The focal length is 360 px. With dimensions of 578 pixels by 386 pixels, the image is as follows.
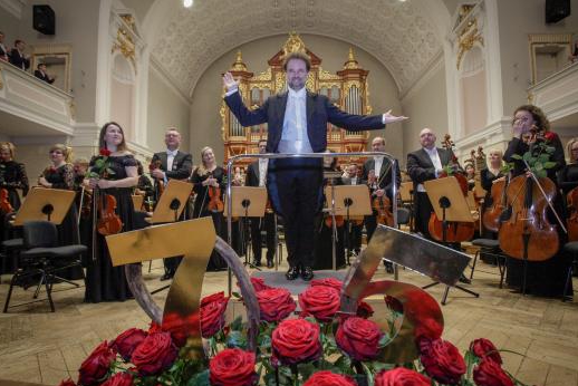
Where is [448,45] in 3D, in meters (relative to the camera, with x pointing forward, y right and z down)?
(9.62, 4.17, -3.87)

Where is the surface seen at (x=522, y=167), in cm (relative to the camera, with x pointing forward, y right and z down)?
(306, 197, -21)

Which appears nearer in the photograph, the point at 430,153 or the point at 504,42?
the point at 430,153

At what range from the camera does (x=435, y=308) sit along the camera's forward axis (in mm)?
838

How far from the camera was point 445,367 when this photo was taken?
703mm

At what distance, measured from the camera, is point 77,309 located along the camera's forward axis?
112 inches

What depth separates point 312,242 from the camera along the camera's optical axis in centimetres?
252

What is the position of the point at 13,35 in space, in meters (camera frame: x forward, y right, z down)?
(8.60, -6.38, -3.66)

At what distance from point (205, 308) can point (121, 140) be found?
281cm

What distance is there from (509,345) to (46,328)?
2.80 metres

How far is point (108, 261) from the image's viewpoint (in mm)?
3106

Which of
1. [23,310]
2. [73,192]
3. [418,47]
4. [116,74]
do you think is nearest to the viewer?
[23,310]

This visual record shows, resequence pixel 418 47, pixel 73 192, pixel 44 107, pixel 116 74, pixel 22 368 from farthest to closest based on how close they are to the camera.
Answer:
pixel 418 47 > pixel 116 74 > pixel 44 107 > pixel 73 192 > pixel 22 368

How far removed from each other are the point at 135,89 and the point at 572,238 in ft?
31.9

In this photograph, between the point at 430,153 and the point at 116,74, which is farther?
the point at 116,74

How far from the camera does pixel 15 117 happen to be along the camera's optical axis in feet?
22.9

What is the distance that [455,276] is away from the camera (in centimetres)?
77

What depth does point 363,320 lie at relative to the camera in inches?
30.4

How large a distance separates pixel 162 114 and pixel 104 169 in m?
9.02

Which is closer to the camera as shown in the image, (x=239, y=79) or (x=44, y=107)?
(x=44, y=107)

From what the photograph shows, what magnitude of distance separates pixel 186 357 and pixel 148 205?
16.3 ft

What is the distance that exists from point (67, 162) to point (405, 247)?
472 cm

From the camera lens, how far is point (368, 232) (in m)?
5.03
